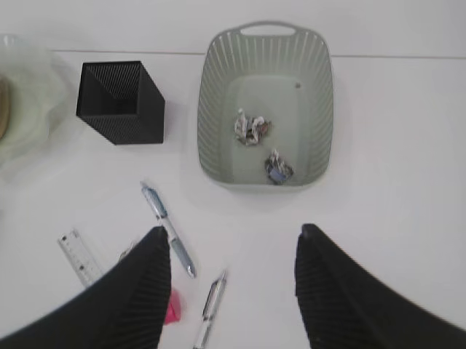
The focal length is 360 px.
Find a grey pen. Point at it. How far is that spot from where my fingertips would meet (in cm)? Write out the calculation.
Where the fingertips would meet: pixel (230, 235), depth ~ 12.1 cm
Grey pen: pixel (151, 195), depth ~ 48.4 cm
Ahead = object depth - fingertip depth = 48.4 - 12.1 = 36.3 cm
Right of the fingertips ~ -11.1 cm
Down from the fingertips ~ 2.2 cm
Total distance = sqrt(ahead**2 + right**2 + down**2) = sqrt(36.3**2 + (-11.1)**2 + 2.2**2) = 38.0 cm
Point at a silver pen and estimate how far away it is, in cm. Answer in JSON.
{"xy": [217, 287], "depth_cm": 44.2}
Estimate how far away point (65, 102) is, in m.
0.546
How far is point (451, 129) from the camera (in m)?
0.479
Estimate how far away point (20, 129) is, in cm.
53.6
